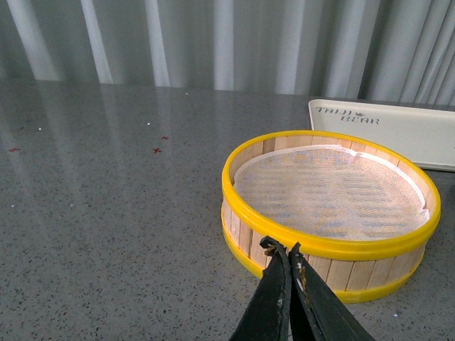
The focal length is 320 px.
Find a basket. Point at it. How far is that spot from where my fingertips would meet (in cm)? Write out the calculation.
Where the fingertips would meet: at (280, 262), depth: about 10.2 cm
Basket: at (361, 270), depth: about 24.9 cm
Ahead = object depth - fingertip depth = 24.9 - 10.2 = 14.7 cm
Right of the fingertips: about 7.7 cm
Down from the fingertips: about 3.8 cm
Straight-line distance = sqrt(ahead^2 + right^2 + down^2) = sqrt(14.7^2 + 7.7^2 + 3.8^2) = 17.0 cm
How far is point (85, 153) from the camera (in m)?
0.466
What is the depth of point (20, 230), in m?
0.324
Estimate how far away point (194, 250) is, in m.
0.313
